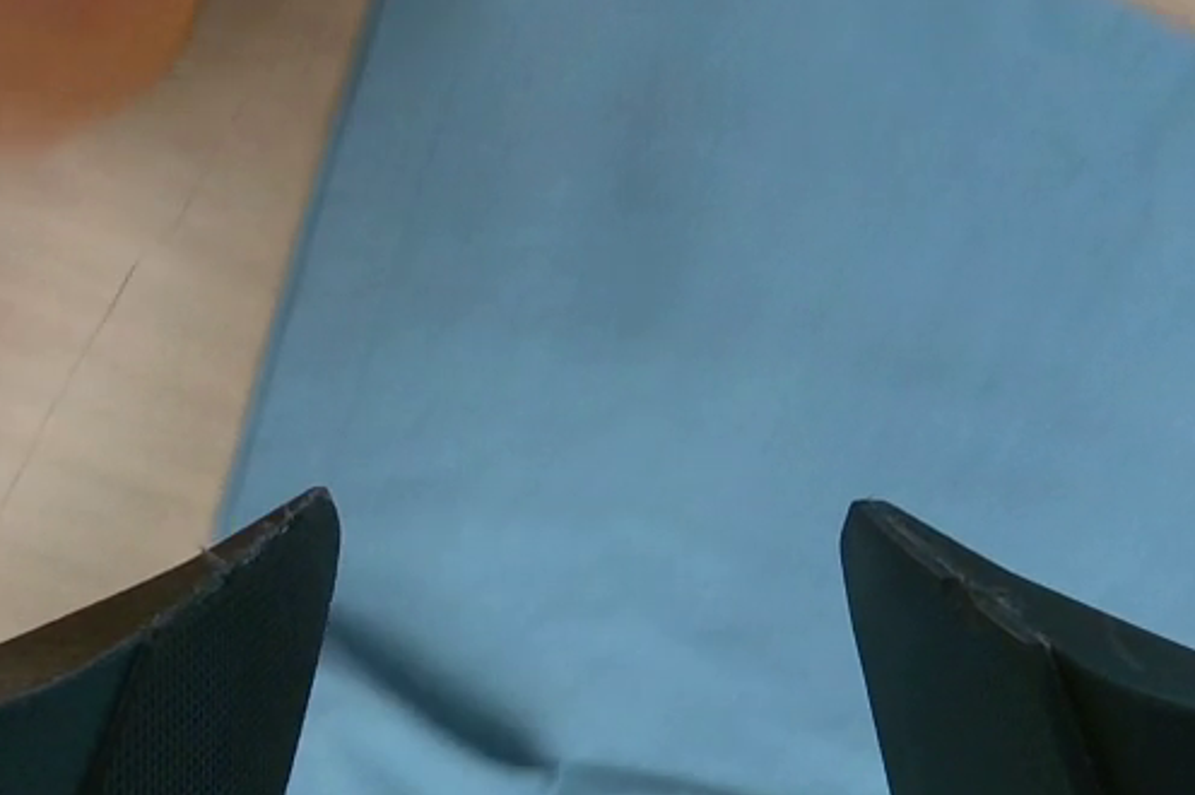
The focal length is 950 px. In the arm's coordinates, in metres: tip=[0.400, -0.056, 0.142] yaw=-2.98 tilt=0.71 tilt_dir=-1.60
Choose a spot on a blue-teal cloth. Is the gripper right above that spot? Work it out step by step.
Blue-teal cloth: pixel (752, 201)
Spot straight below the gripper: (530, 387)
Error right in the picture ≈ 0.064 m
Error up in the picture ≈ 0.053 m
Picture right, in the arm's axes = (cos(yaw), sin(yaw)) = (cos(-2.98), sin(-2.98)) = (-0.987, -0.161)
Picture up, in the arm's axes = (-sin(yaw), cos(yaw)) = (0.161, -0.987)
Move = error right × picture right + error up × picture up = 0.064 × (-0.987, -0.161) + 0.053 × (0.161, -0.987) = (-0.055, -0.063) m
New position = tip + move = (0.400, -0.056) + (-0.055, -0.063) = (0.345, -0.119) m
Length of the move = √((-0.055)² + (-0.063)²) = 0.084 m
Lined up (within 0.02 m)? 0.084 ≥ 0.02, so no
